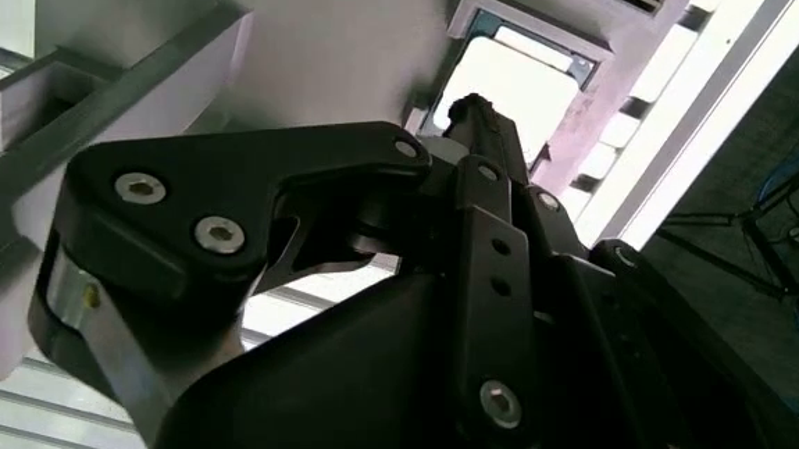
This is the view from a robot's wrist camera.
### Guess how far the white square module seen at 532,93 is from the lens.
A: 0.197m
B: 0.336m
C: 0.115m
A

